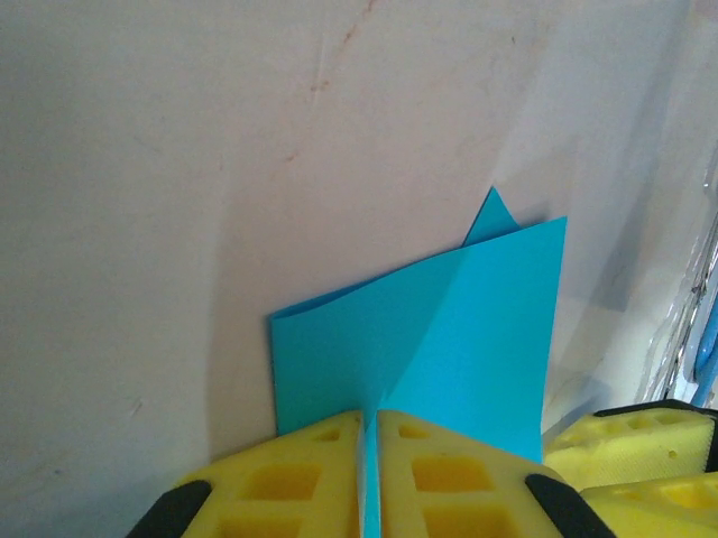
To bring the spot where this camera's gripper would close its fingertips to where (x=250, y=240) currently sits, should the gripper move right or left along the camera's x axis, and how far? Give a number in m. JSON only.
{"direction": "left", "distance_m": 0.018}

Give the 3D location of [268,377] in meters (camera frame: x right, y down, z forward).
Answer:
(-0.015, 0.018, 0.075)

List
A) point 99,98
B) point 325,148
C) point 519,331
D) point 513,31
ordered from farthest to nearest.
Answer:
point 519,331, point 513,31, point 325,148, point 99,98

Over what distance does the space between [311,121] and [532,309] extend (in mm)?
97

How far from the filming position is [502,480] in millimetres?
63

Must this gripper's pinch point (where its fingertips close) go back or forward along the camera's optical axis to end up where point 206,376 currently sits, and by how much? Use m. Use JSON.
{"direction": "back", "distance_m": 0.027}

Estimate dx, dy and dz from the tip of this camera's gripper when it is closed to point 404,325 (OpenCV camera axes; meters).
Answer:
(0.008, -0.022, 0.002)

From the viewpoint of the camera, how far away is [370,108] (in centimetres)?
7.6

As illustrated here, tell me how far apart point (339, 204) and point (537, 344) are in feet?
0.327

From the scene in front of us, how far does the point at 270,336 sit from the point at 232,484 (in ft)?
0.074

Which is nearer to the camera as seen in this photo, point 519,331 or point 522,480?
point 522,480

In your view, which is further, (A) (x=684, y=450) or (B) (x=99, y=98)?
(A) (x=684, y=450)

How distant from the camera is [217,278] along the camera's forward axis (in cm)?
6.4

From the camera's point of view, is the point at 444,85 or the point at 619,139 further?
the point at 619,139

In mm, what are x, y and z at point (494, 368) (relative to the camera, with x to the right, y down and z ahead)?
(39, 29, 128)

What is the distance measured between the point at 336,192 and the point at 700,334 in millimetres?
431

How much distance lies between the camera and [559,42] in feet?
0.370

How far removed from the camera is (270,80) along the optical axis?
6.3 cm

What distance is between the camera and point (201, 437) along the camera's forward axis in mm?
69

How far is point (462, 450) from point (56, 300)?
0.203ft

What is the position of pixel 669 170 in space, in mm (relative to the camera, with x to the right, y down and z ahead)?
(146, -46, 206)

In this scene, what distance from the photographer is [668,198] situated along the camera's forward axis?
21.6 cm

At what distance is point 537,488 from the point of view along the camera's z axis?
0.060 m

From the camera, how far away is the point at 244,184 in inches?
2.50

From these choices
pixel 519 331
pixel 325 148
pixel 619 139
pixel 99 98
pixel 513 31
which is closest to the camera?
pixel 99 98

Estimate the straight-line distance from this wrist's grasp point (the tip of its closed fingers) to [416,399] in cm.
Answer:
1.7

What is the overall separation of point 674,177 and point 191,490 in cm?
24.8
